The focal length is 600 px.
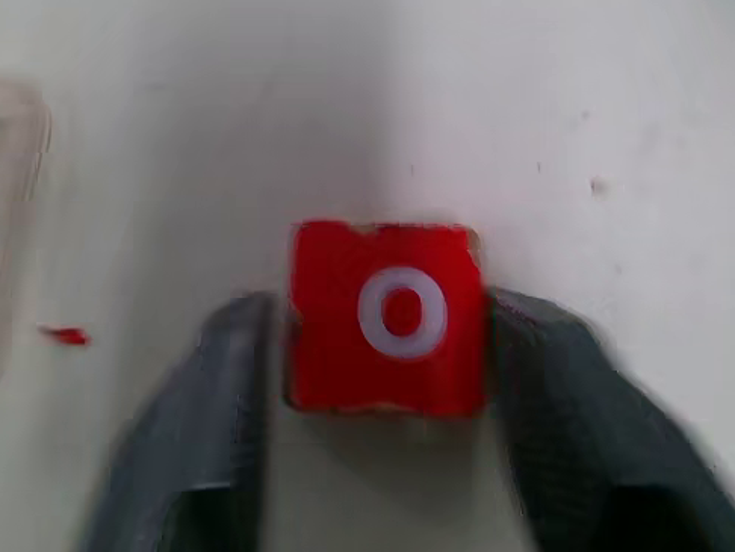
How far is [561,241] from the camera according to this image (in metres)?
0.108

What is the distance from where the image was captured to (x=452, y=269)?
104mm

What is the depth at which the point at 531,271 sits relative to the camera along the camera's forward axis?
105mm

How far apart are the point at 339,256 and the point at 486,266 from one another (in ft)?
0.083

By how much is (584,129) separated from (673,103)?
0.018 metres

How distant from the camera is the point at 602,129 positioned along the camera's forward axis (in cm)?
11.5

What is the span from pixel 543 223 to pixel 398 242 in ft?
0.087

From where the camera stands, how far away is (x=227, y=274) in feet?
0.345

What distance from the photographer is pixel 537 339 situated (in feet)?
0.275

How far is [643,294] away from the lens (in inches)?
4.20

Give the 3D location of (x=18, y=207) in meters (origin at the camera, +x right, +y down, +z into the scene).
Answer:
(-0.067, -0.013, 0.109)

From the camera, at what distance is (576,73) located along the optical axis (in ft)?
0.385

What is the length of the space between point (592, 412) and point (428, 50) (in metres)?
0.079

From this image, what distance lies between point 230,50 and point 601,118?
74 millimetres

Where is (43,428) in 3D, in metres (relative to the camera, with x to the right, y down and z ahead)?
(-0.058, 0.028, 0.102)

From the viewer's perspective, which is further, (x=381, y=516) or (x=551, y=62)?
(x=551, y=62)

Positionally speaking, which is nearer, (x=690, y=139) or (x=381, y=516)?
(x=381, y=516)

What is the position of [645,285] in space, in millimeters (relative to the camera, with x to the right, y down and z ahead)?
(48, 2, 107)

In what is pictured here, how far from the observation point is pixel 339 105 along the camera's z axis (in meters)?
0.115
